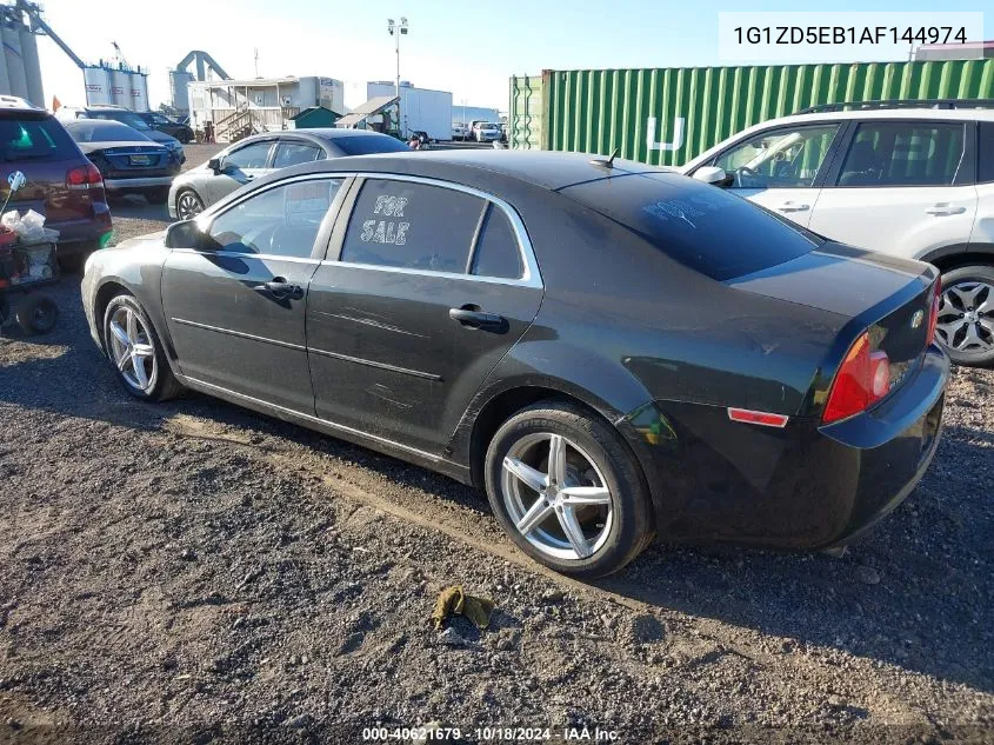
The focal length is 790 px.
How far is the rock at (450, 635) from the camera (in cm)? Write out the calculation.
Edges: (437, 635), (467, 640)
Actual span ≈ 10.6 cm
Span in pixels = √((467 − 437)² + (640 − 635)²) = 30 px
Distance from the camera = focal length × actual span / span in pixels = 790 × 10.6 / 30 = 279.1 cm
